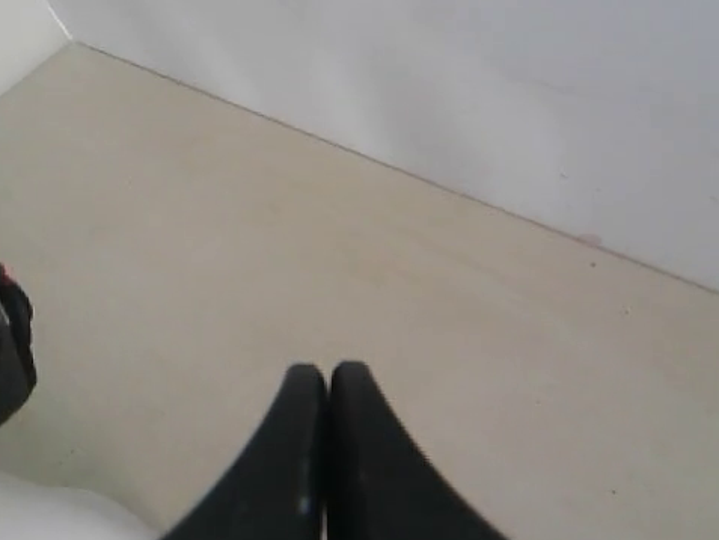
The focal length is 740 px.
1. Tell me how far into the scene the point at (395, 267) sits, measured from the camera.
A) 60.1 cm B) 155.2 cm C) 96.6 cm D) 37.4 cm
A
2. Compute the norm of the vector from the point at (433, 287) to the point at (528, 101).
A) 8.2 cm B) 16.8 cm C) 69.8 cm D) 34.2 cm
B
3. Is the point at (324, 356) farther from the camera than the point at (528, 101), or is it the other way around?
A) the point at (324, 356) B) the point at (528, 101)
A
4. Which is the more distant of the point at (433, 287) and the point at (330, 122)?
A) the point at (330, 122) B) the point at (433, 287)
A
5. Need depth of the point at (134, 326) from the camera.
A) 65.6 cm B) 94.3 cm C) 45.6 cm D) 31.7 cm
A
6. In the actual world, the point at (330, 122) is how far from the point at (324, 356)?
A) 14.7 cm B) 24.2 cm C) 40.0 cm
B
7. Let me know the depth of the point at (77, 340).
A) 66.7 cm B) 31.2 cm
A
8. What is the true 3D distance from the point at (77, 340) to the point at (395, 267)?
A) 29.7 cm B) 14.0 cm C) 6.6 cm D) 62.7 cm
A
